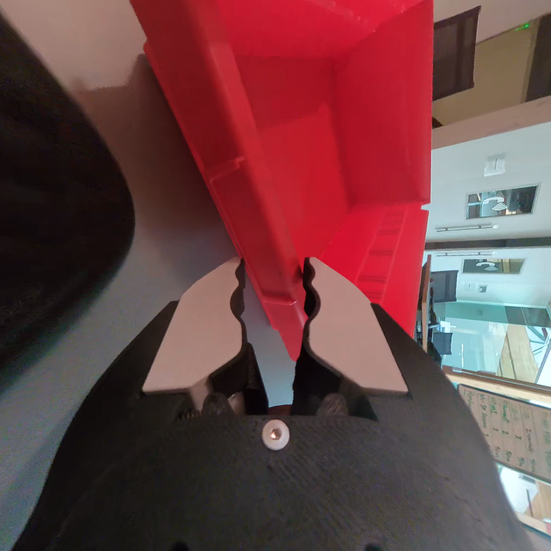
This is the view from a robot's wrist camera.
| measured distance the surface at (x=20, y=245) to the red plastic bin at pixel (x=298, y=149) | 0.209 meters |
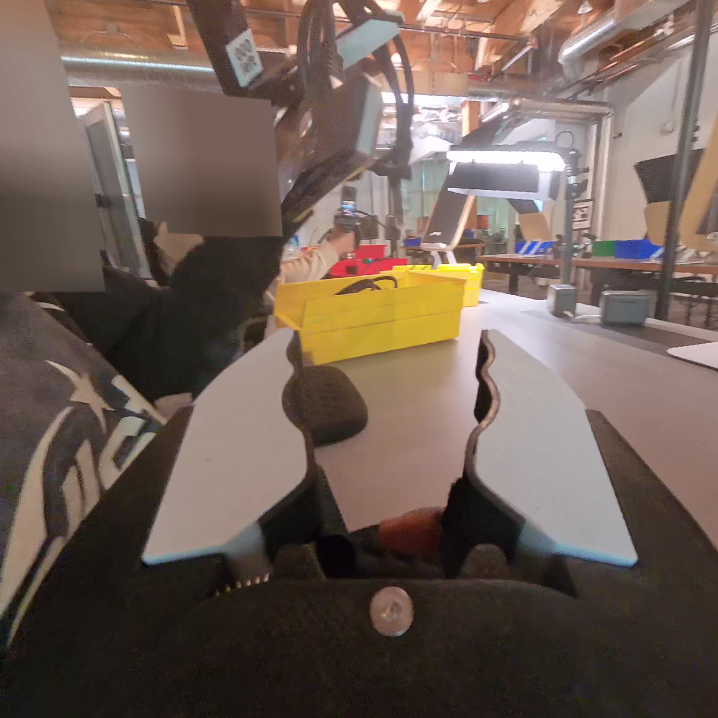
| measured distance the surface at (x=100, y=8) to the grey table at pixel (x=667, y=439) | 6.026 meters |
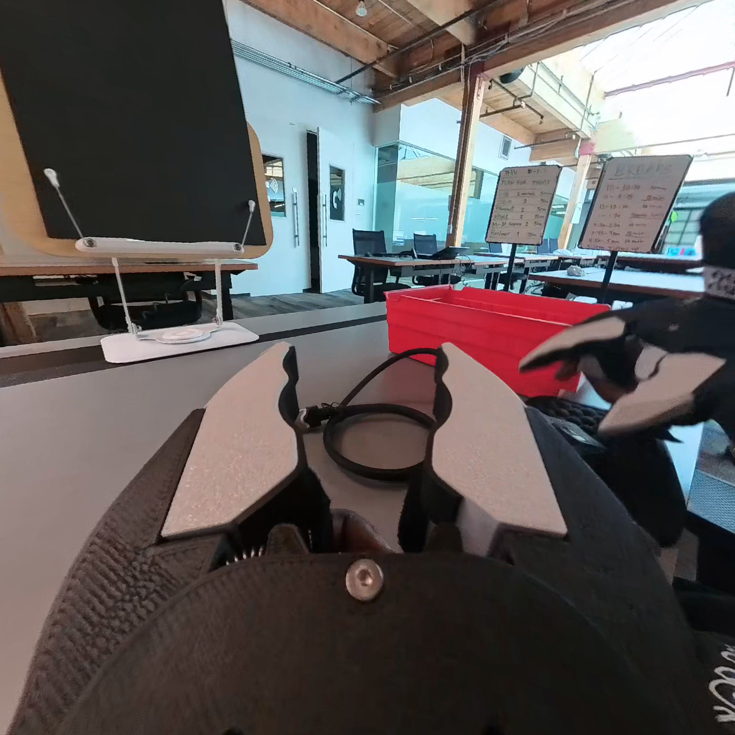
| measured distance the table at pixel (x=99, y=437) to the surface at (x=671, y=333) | 0.491 meters |
